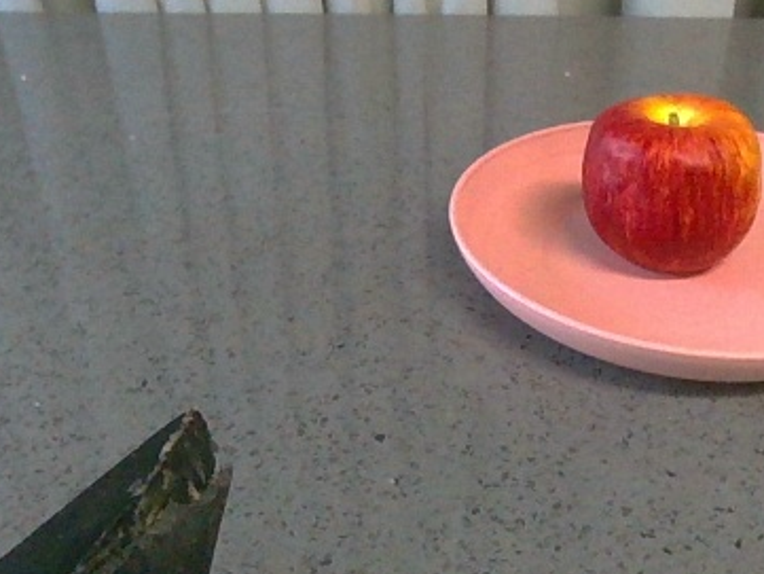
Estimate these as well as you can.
### Report fingertip-to-apple range. No need to be exact.
around 223 millimeters

